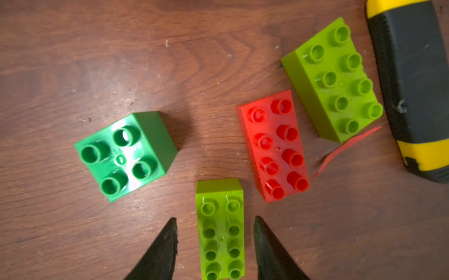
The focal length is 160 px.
Does the green duplo brick located at 332,85 have to shift right or left so it's in the horizontal middle of the photo?
left
Which side is the green block located at 128,154 on compared to the green duplo brick located at 332,85 in the image, right or left?
left
Assuming the green duplo brick located at 332,85 stays put, should the green block located at 128,154 be carried down or up in the picture to reach it?
up
